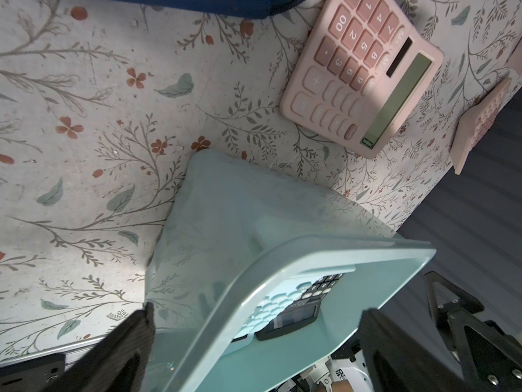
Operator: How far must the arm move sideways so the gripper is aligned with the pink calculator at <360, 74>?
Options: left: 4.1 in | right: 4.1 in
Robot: right: 4.1 in
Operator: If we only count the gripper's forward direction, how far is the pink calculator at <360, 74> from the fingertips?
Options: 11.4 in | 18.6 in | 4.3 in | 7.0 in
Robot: 7.0 in
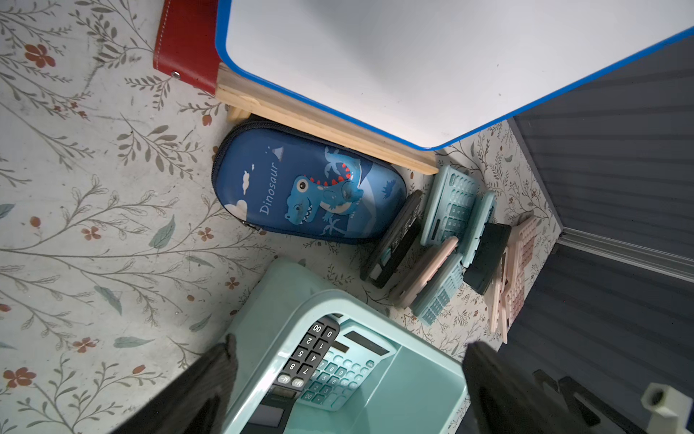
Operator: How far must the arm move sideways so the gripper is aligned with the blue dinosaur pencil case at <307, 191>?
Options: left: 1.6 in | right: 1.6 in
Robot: left: 1.6 in
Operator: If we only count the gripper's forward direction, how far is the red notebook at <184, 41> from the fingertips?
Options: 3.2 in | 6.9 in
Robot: 6.9 in
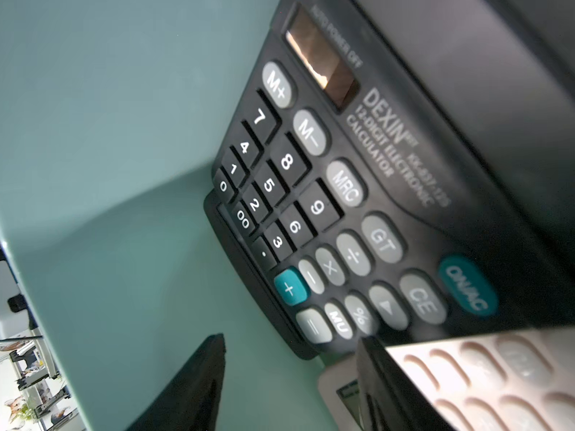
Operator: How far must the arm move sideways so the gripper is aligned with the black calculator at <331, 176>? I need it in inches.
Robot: Right: 0.5 in.
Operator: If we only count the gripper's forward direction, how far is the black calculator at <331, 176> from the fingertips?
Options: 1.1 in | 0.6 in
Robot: 0.6 in
